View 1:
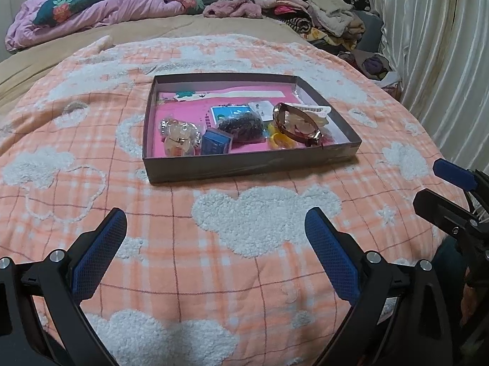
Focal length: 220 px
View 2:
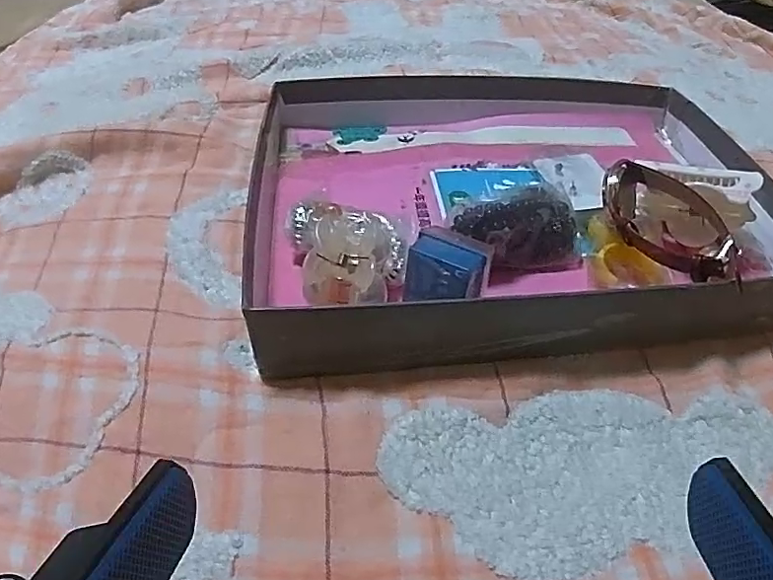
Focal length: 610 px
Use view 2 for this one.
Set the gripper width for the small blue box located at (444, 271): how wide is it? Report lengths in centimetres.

Around 3.4 centimetres, I'd say.

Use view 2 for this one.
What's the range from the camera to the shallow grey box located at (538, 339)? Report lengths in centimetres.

Approximately 25.7 centimetres.

